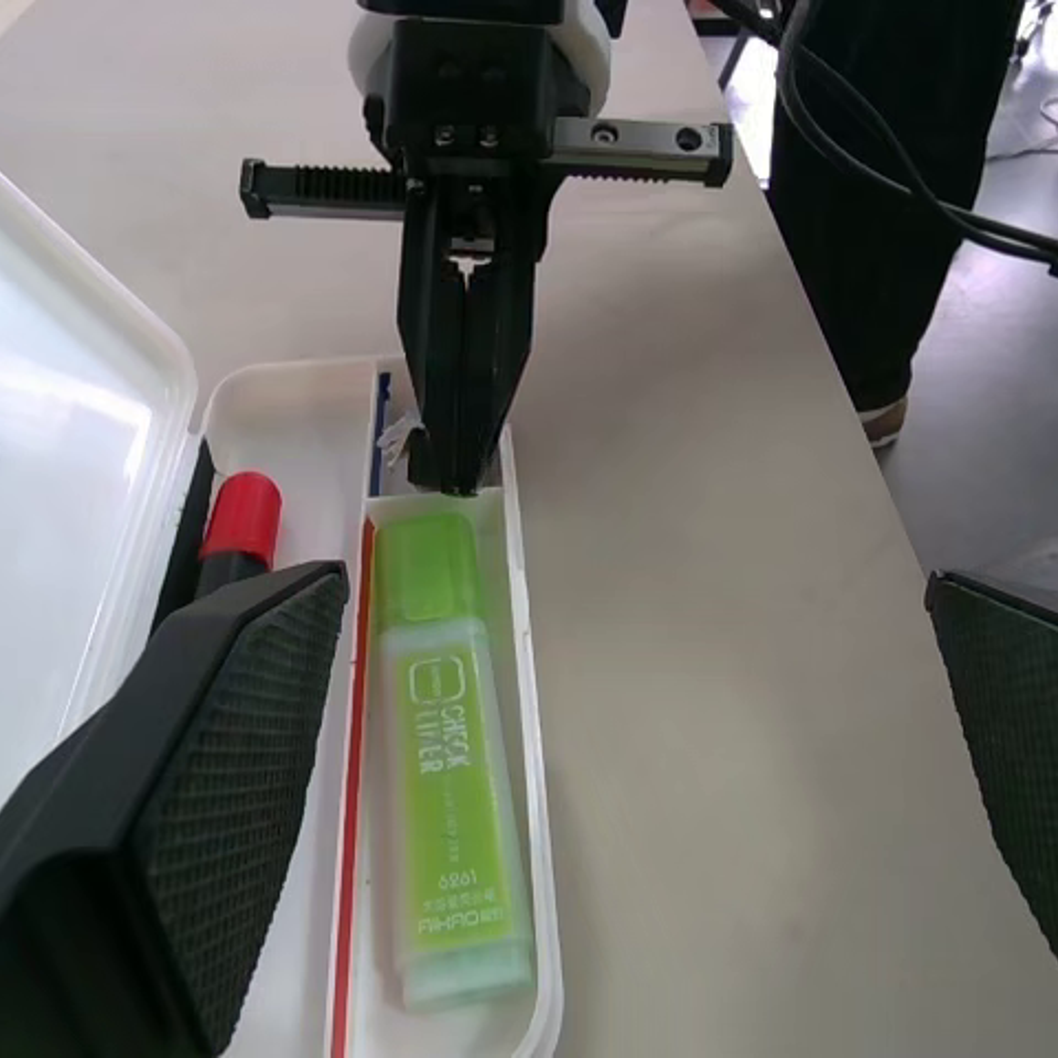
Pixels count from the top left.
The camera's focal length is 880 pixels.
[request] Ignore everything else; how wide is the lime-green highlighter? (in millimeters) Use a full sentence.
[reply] The estimated width of the lime-green highlighter is 24 mm.
